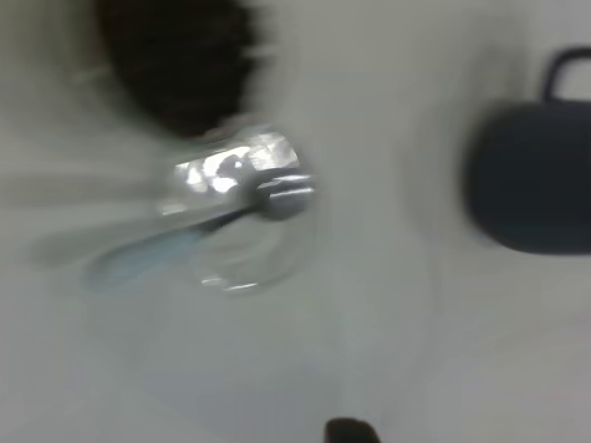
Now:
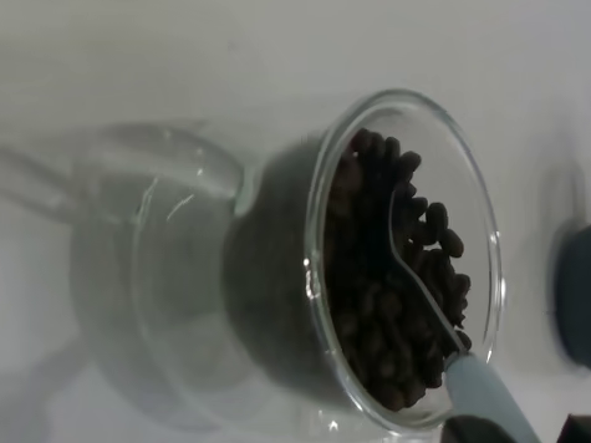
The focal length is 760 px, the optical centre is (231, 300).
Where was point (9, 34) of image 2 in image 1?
out of view
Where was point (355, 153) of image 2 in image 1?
out of view
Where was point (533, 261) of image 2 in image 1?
[446, 127]
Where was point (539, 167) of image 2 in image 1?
[476, 42]
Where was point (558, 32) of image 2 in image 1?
out of view
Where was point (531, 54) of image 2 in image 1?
out of view
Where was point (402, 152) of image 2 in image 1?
out of view
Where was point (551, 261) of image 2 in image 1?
[469, 133]
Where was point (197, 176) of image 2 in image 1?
out of view
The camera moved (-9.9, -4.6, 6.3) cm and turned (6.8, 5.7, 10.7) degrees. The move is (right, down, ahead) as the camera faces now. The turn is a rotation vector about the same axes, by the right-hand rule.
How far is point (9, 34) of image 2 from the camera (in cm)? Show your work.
Same point in image 1: out of view, so can't triangulate
Depth by eye ≈ 21.8 cm
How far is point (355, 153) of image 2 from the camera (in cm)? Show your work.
Same point in image 1: out of view, so can't triangulate
Depth by eye ≈ 20.0 cm
